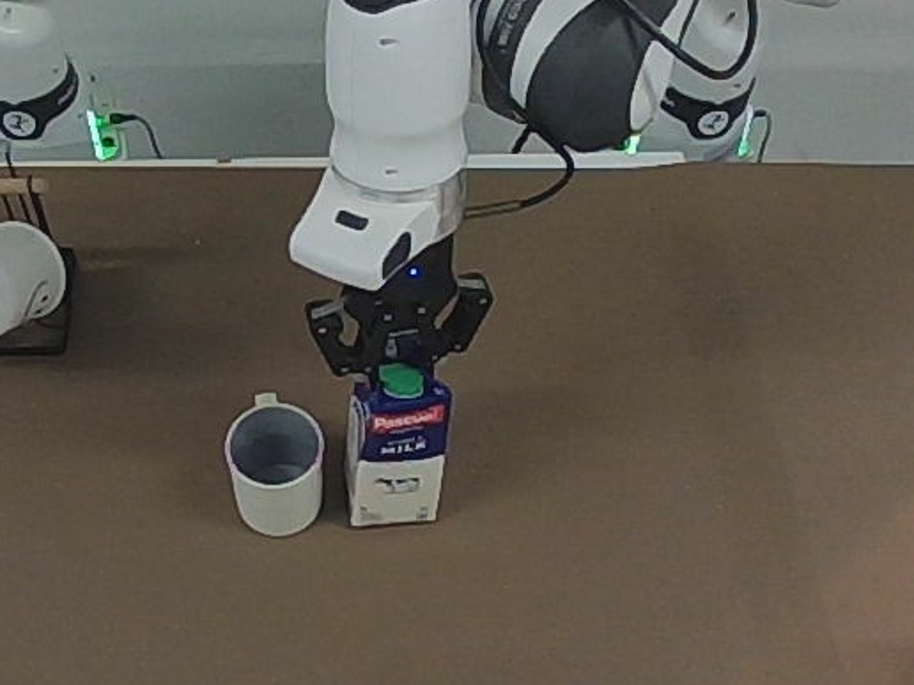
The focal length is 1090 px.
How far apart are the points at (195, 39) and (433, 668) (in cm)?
129.0
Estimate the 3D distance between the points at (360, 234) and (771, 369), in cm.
58.2
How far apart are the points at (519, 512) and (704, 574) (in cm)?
16.9
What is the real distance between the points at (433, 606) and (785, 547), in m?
0.322
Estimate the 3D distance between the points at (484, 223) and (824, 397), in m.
0.396
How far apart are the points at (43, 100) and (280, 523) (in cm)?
63.2
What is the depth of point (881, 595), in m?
0.945
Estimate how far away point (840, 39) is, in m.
1.902
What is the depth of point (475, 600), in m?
0.941
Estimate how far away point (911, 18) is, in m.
1.862
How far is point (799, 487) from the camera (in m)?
1.007
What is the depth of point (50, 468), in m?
1.009
